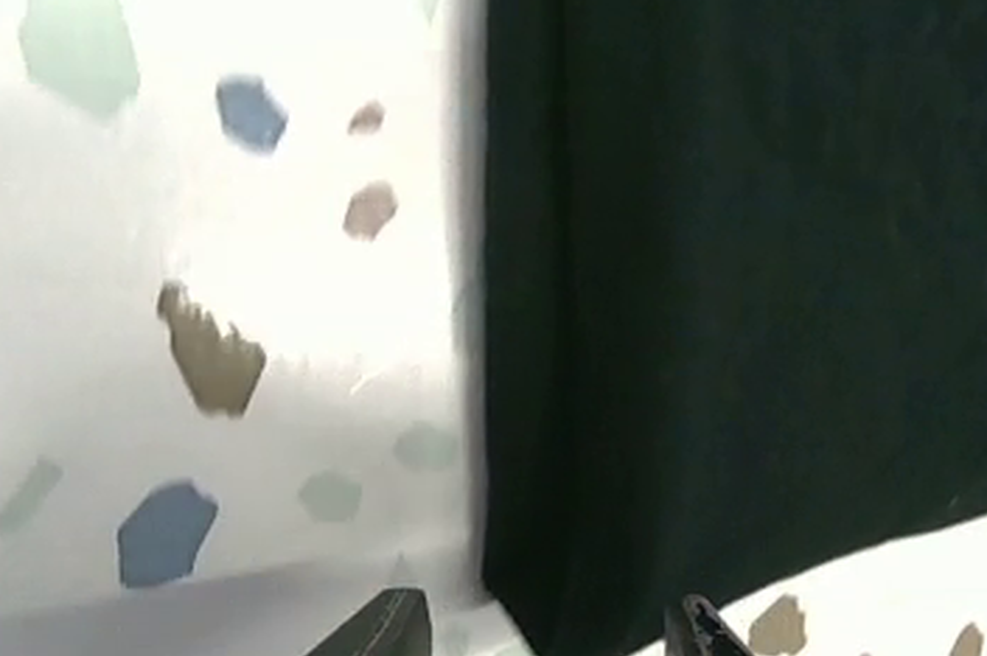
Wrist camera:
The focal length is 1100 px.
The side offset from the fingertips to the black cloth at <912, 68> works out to 6.4 centimetres right.
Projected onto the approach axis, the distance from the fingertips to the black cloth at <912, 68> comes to 9.7 centimetres.
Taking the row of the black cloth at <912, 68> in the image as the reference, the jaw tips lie below it.
